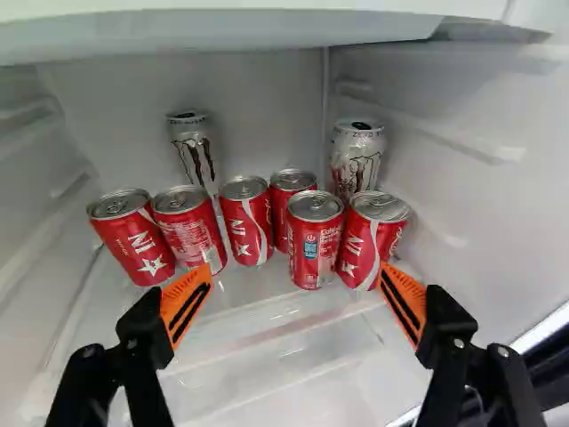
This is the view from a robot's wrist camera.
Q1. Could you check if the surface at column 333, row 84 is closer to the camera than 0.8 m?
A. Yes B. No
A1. A

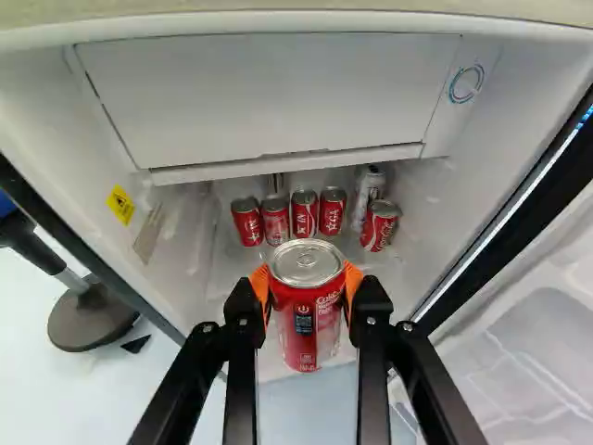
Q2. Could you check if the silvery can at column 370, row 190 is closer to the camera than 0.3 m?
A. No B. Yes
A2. A

